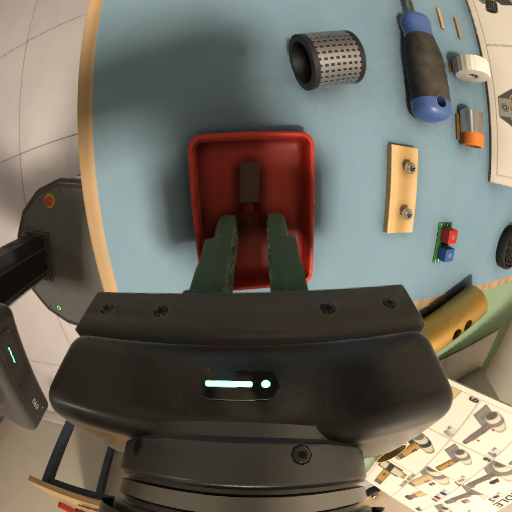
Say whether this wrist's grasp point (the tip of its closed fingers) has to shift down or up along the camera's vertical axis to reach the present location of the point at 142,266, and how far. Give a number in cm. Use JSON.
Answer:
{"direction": "down", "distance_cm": 2.6}

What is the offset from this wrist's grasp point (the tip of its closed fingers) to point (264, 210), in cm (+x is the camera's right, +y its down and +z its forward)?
(0.8, -1.2, 0.5)

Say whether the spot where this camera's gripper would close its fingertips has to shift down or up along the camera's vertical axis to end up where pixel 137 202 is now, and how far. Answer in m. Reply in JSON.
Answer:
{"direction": "up", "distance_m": 0.019}

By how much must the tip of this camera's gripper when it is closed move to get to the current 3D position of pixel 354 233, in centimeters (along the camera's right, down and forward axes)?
(7.9, 0.1, 2.2)

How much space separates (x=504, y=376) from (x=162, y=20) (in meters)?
0.70

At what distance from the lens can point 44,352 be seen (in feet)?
3.56

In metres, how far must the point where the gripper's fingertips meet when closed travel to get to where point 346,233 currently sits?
0.07

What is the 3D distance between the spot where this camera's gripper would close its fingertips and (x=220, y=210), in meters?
0.02

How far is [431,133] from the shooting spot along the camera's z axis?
162 millimetres

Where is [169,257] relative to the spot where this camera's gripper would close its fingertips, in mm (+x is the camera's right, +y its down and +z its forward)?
(-60, 19, 13)

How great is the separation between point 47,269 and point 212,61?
2.918ft

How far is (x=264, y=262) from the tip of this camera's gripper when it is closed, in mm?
30

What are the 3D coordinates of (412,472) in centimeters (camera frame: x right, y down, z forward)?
(29.6, 41.0, 28.4)

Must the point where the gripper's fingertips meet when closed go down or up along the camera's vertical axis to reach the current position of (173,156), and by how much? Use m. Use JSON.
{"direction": "up", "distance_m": 0.048}

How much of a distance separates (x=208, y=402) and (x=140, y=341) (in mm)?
30

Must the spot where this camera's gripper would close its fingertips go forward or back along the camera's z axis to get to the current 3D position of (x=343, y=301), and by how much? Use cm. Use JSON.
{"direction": "back", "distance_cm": 9.0}

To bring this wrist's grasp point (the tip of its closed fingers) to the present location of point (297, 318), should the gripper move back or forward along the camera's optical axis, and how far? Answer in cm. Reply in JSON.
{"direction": "back", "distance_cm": 9.4}

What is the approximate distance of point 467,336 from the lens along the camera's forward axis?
0.26m

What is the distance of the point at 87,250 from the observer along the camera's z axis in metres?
0.68

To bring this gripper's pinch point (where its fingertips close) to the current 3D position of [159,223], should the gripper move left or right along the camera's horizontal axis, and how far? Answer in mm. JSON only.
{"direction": "left", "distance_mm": 65}
